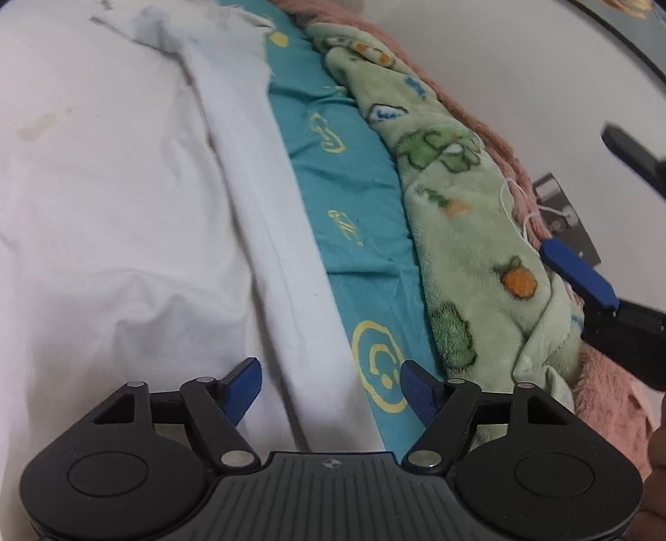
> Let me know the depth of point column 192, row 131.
About 7.4 in.
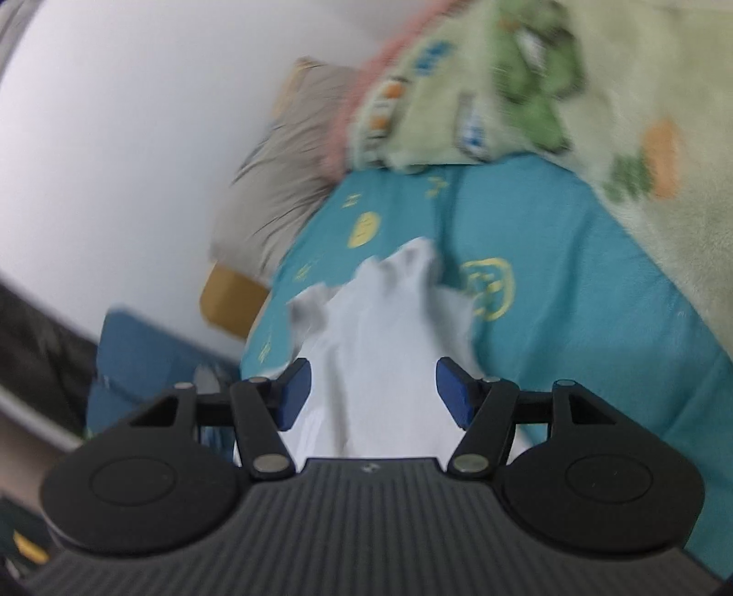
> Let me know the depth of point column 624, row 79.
About 5.2 in.
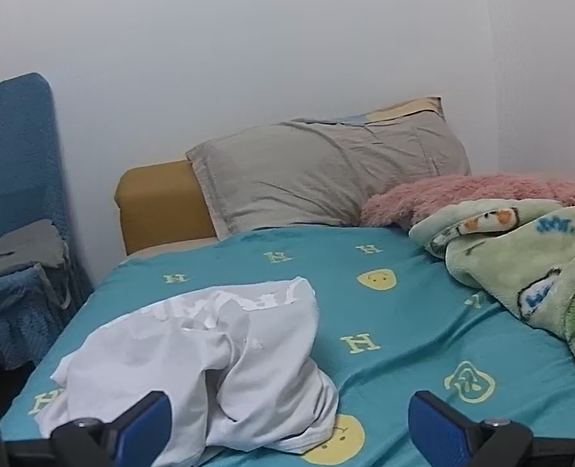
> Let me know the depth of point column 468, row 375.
About 20.3 in.
